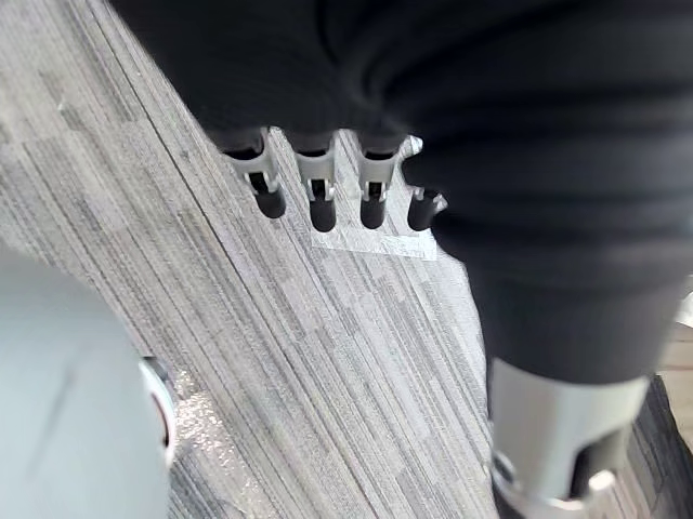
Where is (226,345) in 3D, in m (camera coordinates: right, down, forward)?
(-0.223, 0.129, 0.569)

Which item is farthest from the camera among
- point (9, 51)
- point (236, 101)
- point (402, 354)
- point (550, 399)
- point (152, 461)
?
point (402, 354)

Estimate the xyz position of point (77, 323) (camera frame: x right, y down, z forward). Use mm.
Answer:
(-83, 16, 99)

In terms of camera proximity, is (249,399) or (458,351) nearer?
(249,399)

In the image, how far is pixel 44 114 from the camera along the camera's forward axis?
478 mm

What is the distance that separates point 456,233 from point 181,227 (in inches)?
23.27

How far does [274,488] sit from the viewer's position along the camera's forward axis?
0.575 m

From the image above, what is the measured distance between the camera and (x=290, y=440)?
60.4cm

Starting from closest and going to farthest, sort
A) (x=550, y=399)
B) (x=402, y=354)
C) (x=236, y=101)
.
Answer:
(x=550, y=399), (x=236, y=101), (x=402, y=354)

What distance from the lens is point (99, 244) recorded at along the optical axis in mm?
491

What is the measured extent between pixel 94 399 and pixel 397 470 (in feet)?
2.520

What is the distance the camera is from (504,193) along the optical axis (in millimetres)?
52

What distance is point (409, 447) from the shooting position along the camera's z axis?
751 mm

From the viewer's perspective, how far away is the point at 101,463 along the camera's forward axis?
8.7cm

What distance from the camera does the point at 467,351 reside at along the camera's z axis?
904 millimetres

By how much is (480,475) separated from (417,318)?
44.5cm

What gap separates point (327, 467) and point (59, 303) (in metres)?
0.652

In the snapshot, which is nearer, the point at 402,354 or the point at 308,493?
the point at 308,493

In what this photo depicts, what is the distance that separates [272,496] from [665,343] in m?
0.670

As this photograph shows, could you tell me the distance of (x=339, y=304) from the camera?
708 mm

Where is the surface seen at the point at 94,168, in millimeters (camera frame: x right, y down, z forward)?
(-398, -156, 503)

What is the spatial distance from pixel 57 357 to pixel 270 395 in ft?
1.816

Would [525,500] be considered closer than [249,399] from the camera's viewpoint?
Yes
